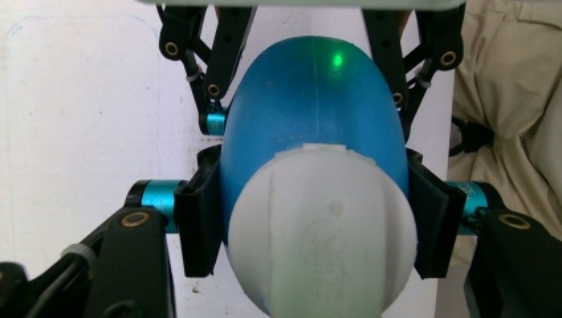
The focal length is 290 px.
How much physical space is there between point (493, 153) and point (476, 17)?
0.20 meters

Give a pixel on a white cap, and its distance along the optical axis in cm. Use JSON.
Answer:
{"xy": [324, 229], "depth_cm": 5.6}

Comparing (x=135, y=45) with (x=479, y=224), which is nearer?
(x=479, y=224)

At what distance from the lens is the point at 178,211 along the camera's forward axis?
0.250 feet

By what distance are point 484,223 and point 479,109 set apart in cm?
45.1

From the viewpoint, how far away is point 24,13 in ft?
1.03

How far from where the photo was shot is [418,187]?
0.09 m

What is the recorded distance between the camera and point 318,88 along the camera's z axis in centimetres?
7.5

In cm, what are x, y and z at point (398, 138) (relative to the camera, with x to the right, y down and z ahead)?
(3.4, -0.6, 8.5)

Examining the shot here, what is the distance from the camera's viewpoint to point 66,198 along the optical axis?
0.32m

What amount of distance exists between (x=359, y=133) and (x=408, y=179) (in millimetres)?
27

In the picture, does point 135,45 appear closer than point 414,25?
No

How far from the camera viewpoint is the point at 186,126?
0.30m

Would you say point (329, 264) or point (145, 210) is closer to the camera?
point (329, 264)

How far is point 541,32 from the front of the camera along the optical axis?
1.213 ft

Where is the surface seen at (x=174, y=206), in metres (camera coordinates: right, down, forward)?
(-0.029, 0.013, 0.077)

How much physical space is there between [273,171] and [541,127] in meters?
0.46

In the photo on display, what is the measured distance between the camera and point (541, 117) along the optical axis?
0.38 m
